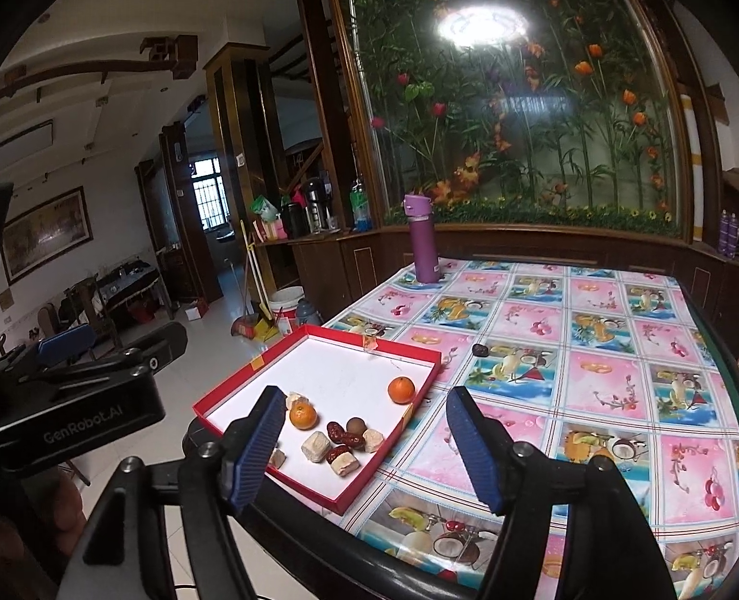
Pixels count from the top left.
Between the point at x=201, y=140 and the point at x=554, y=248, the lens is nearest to the point at x=554, y=248.
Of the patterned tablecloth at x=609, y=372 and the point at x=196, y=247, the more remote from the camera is the point at x=196, y=247.
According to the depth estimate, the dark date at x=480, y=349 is 0.416 m from the camera.
